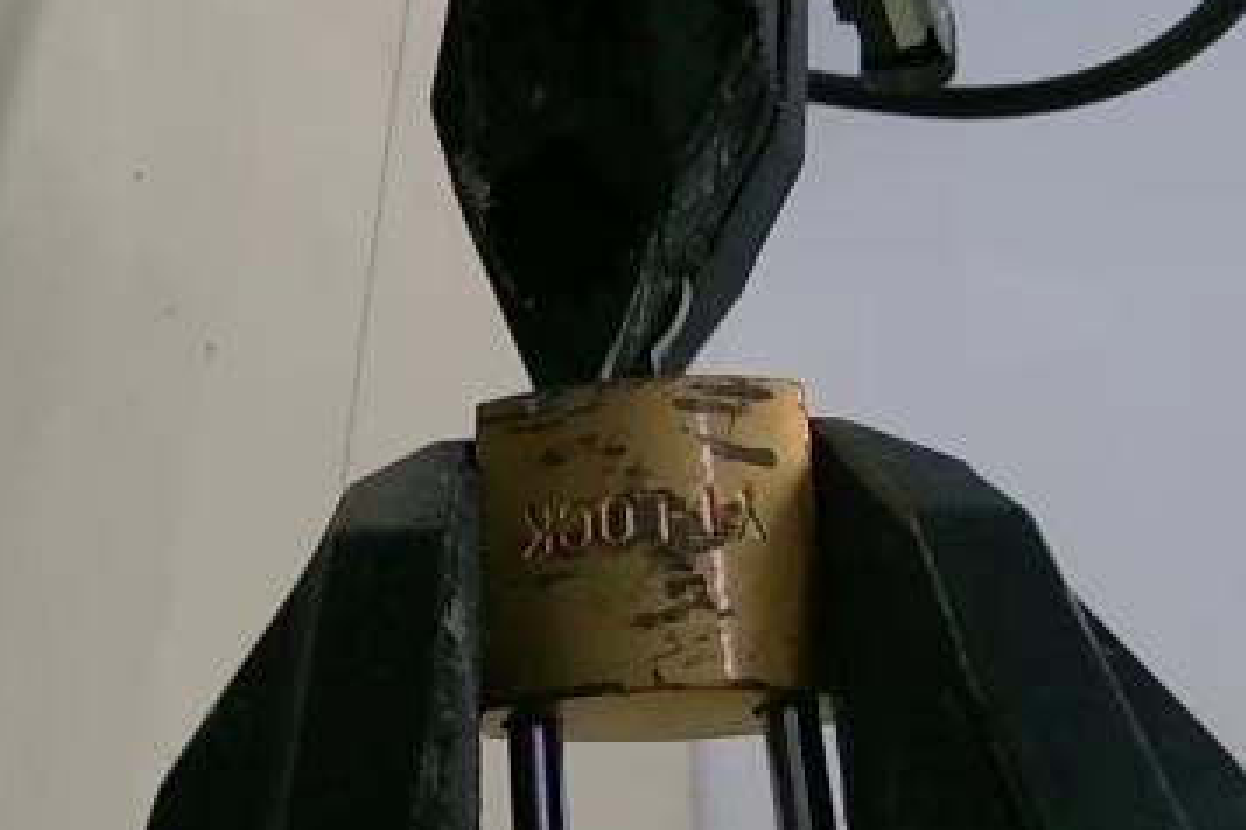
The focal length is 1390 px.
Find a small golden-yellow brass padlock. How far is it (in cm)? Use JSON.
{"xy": [645, 506], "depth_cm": 9.3}
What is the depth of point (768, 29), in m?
0.111
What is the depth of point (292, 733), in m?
0.068
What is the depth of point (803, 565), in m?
0.091
